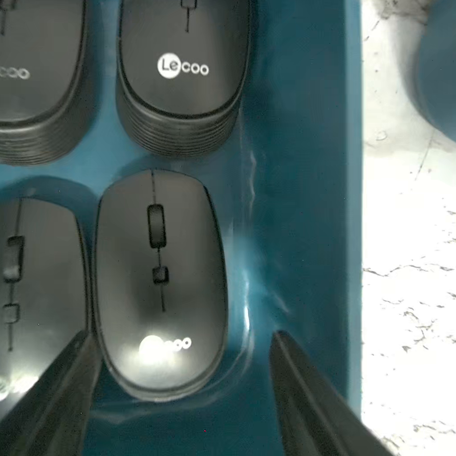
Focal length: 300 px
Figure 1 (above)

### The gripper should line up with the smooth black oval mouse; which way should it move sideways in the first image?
left

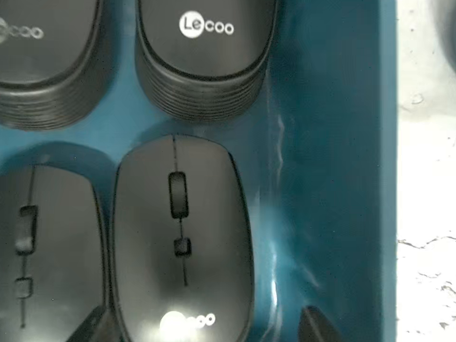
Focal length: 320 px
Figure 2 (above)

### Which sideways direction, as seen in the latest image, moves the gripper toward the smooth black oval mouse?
left

